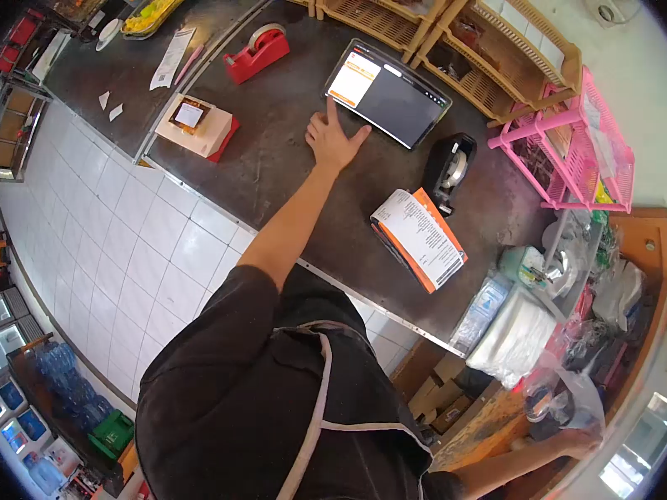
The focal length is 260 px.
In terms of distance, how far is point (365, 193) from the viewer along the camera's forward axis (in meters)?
0.559

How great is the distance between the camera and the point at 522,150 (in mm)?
553

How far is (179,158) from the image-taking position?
519 millimetres

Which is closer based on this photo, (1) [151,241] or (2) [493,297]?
(2) [493,297]

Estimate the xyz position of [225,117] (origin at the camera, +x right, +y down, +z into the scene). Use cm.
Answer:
(-22.7, -27.6, 44.8)

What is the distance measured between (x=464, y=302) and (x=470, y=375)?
901mm

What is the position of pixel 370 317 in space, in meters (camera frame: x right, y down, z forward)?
(0.221, 0.400, 1.473)

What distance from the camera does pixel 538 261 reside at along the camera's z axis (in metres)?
0.513

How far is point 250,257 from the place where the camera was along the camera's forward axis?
0.324 m

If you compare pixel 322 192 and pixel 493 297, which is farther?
pixel 493 297

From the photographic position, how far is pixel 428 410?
1234 mm

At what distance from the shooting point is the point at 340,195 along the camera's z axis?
1.844 feet

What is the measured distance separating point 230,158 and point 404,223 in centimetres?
41.2

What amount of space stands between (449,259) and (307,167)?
1.178 feet

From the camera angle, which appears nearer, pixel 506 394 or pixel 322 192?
pixel 322 192

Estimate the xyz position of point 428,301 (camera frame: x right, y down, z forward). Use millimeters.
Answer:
(240, 129, 605)

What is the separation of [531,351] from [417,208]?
669mm

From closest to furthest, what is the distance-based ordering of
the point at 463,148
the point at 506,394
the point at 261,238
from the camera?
the point at 261,238
the point at 463,148
the point at 506,394

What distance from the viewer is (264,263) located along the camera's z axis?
0.328m

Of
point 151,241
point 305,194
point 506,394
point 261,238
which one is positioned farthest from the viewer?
point 151,241

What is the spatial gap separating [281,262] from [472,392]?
1.414 meters

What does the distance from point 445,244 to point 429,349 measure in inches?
46.35

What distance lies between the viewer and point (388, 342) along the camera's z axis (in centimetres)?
146.2
